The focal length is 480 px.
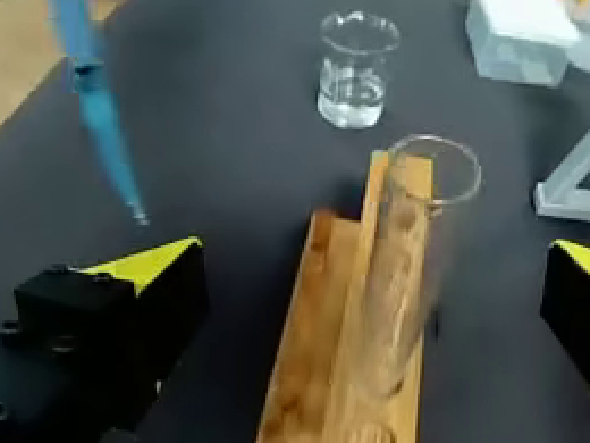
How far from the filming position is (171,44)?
47.9cm

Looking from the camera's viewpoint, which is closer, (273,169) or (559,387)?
(559,387)

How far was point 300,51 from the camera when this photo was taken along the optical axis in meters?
0.483

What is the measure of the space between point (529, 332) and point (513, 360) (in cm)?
2.4

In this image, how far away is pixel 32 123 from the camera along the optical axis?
1.287 ft

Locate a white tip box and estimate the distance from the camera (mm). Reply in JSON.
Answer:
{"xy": [525, 23], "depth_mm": 419}

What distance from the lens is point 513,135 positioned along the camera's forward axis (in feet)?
1.339

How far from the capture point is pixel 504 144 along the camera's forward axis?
400mm

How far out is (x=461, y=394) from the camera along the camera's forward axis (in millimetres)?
265

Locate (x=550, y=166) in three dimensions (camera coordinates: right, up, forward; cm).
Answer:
(22.5, 3.9, 38.2)

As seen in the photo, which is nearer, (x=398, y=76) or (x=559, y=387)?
(x=559, y=387)

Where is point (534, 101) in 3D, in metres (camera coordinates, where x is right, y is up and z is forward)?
(0.248, 0.117, 0.441)

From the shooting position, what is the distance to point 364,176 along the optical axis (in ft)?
1.231

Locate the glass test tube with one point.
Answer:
[402, 241]

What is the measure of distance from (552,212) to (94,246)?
1.134ft

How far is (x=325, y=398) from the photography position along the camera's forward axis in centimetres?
25.2

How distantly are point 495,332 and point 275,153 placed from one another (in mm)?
218

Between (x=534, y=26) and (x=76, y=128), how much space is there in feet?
1.512
